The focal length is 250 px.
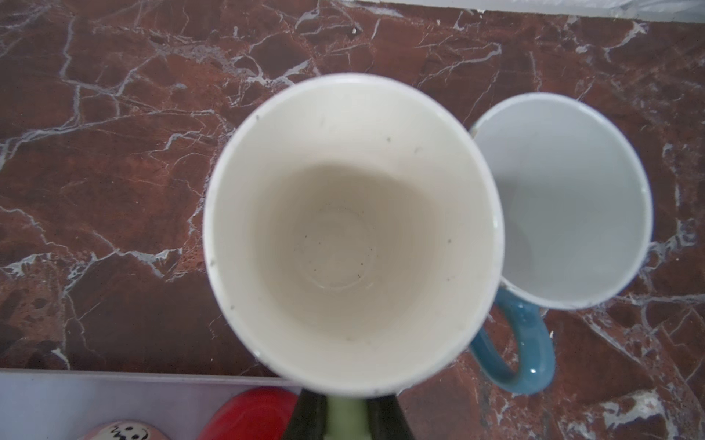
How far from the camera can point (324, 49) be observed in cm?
21.8

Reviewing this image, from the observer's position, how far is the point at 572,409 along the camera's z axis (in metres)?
0.19

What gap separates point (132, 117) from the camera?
0.20 m

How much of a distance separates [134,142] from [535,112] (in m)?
0.26

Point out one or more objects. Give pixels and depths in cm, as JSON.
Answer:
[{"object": "blue-handled mug", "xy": [561, 205], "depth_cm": 12.3}]

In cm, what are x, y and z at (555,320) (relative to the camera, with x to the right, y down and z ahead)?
(16.8, 7.3, 19.6)

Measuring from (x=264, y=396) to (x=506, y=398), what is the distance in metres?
0.17

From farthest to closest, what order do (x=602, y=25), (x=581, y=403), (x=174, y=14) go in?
(x=602, y=25) → (x=174, y=14) → (x=581, y=403)

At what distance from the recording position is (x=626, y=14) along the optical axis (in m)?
0.26

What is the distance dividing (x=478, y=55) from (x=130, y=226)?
32.2 cm

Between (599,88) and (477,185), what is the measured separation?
280 millimetres

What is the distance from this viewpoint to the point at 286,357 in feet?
0.20

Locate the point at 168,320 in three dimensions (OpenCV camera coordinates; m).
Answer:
(-0.123, 0.065, 0.175)

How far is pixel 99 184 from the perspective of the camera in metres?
0.19

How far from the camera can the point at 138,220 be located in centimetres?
18.5

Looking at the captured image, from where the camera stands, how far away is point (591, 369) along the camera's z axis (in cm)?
19.2

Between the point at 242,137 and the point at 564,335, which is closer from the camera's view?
the point at 242,137

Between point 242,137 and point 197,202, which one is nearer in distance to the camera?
point 242,137
